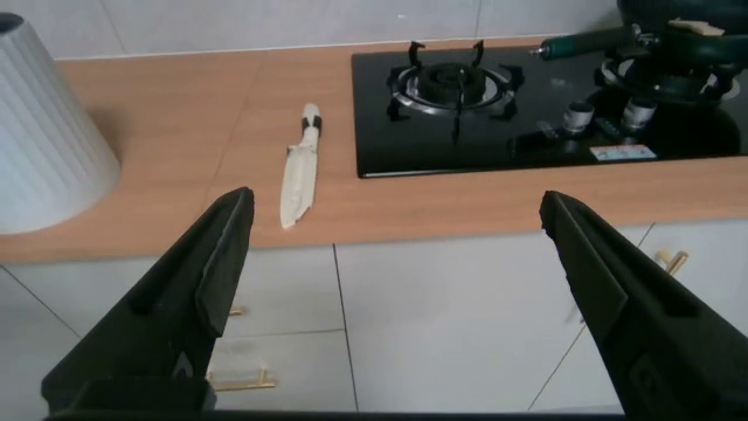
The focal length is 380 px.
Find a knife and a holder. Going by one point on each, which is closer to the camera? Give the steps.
Knife: at (302, 170), depth ≈ 49.2 cm
Holder: at (42, 129), depth ≈ 40.0 cm
Compare the depths: 40.0 < 49.2
Closer: holder
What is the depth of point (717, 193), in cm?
47.3
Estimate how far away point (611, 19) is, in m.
0.838
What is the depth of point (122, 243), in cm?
43.1
